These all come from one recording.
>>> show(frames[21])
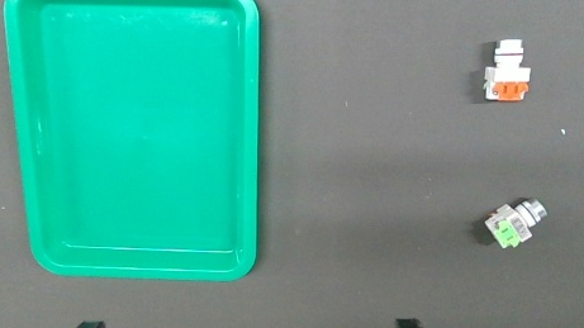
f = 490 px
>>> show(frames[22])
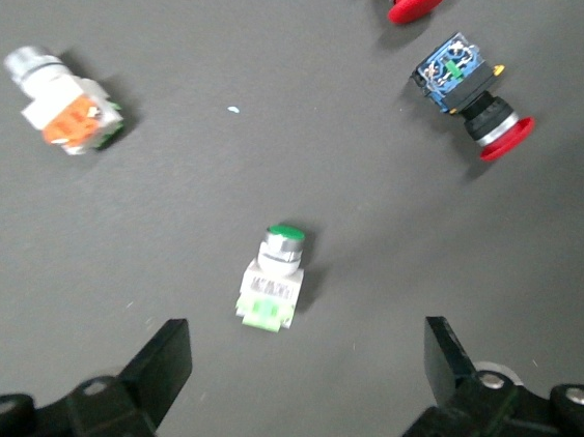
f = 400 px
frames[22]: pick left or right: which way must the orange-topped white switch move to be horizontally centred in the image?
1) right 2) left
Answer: 1
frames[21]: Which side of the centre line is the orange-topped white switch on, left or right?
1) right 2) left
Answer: 1
